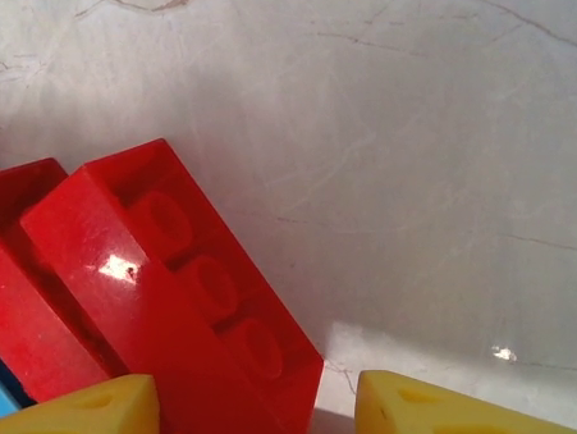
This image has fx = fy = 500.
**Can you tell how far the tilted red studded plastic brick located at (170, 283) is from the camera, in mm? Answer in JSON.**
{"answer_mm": 84}

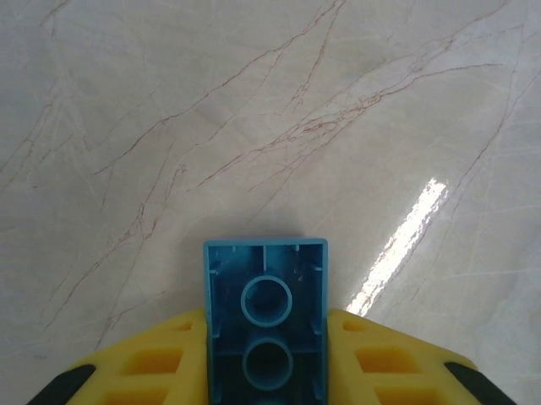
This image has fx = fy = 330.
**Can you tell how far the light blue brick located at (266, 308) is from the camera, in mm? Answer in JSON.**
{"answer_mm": 91}

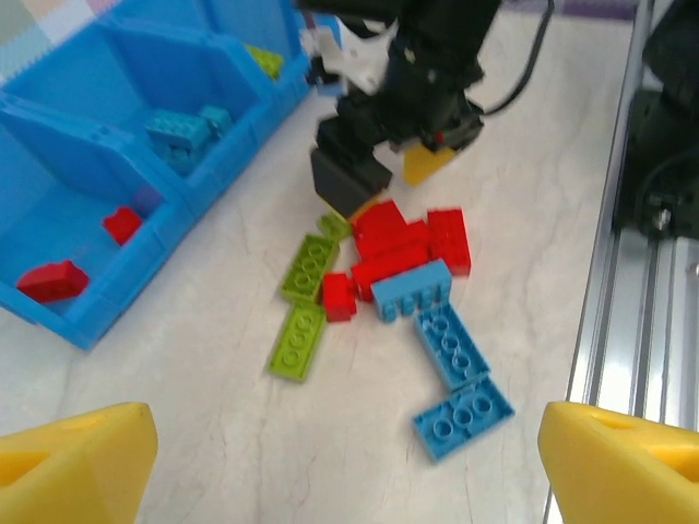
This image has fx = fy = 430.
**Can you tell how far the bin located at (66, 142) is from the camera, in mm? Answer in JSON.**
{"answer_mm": 393}

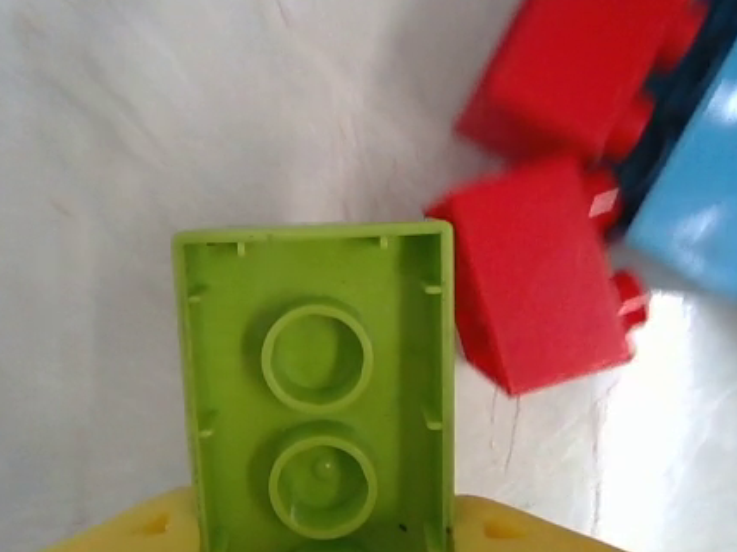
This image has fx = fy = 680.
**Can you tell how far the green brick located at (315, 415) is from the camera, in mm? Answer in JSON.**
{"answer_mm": 81}

